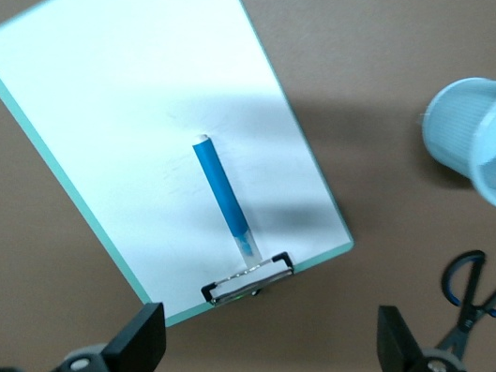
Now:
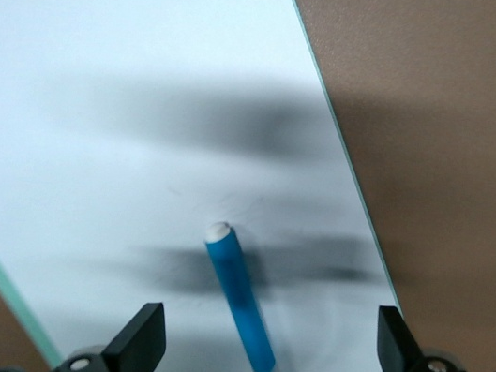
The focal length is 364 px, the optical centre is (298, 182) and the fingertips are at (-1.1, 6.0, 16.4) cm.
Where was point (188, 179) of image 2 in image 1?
[179, 107]
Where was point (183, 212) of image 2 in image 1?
[178, 129]
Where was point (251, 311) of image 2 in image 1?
[225, 189]
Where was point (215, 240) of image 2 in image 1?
[198, 143]
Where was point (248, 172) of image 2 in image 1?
[216, 100]
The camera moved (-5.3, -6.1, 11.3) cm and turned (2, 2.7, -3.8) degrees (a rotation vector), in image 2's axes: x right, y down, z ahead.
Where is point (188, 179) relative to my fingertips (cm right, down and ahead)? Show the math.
Match in image 1: (179, 107)
Lens distortion: small
With the camera's turn undone = (179, 107) rotated by (-2, -2.7, 3.8) degrees = (166, 111)
Shift in y = 111 - 179 = -68 px
Pixels from centre = 111 - 182 = -71 px
Depth = (focal length * move down - pixels from centre * move ahead) / shift = (364 * (-6.1) - (-71) * 11.3) / (-68) = (-2220.4 - (-802.3)) / (-68) = -1418.1 / (-68) = 20.9 cm
Right of the camera = (x - centre x) * depth / focal length = (188 - 298) * 20.9 / 364 = -6.3 cm
Down from the camera = (y - centre y) * depth / focal length = (179 - 182) * 20.9 / 364 = -0.2 cm
Offset = (right, down, depth) - fingertips = (-6.3, -0.2, 20.9) - (-1.1, 6.0, 16.4) = (-5.2, -6.2, 4.5) cm
Would the fingertips close on that exact spot? no
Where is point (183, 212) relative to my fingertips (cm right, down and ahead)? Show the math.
Match in image 1: (178, 129)
Lens distortion: small
With the camera's turn undone = (178, 129) rotated by (-2, -2.7, 3.8) degrees = (163, 133)
Shift in y = 133 - 212 = -79 px
Pixels from centre = 133 - 182 = -49 px
Depth = (focal length * move down - pixels from centre * move ahead) / shift = (364 * (-6.1) - (-49) * 11.3) / (-79) = (-2220.4 - (-553.7)) / (-79) = -1666.7 / (-79) = 21.1 cm
Right of the camera = (x - centre x) * depth / focal length = (183 - 298) * 21.1 / 364 = -6.7 cm
Down from the camera = (y - centre y) * depth / focal length = (212 - 182) * 21.1 / 364 = 1.7 cm
Offset = (right, down, depth) - fingertips = (-6.7, 1.7, 21.1) - (-1.1, 6.0, 16.4) = (-5.6, -4.3, 4.7) cm
Would the fingertips close on that exact spot? no
